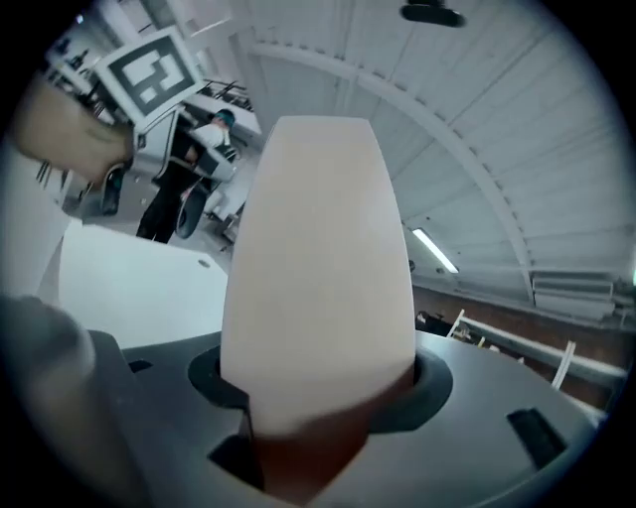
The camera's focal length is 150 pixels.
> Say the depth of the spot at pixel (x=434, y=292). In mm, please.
About 3599 millimetres
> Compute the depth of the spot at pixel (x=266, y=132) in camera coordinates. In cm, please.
About 266.1 centimetres
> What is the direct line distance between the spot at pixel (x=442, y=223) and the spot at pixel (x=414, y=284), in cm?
About 287.4 centimetres
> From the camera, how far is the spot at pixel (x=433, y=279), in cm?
About 380.6 centimetres
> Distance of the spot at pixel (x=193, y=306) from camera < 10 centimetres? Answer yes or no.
No
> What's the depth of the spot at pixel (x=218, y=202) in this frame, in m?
About 3.517 metres
